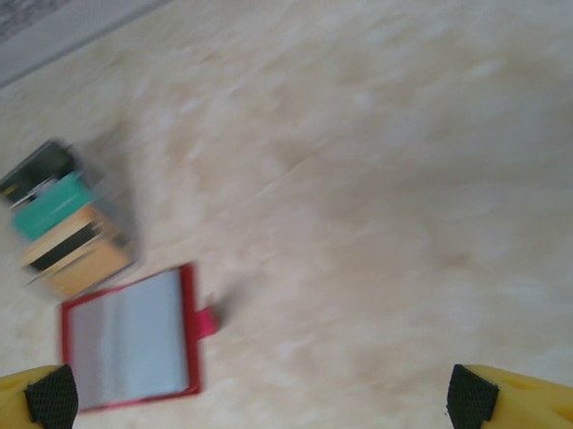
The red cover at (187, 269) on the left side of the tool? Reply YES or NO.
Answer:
YES
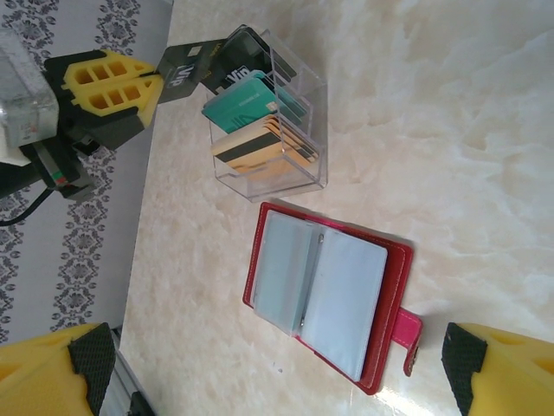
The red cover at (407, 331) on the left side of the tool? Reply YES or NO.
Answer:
NO
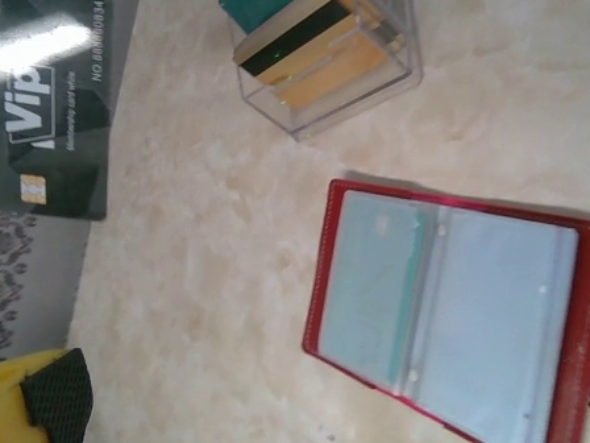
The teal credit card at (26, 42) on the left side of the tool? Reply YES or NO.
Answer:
YES
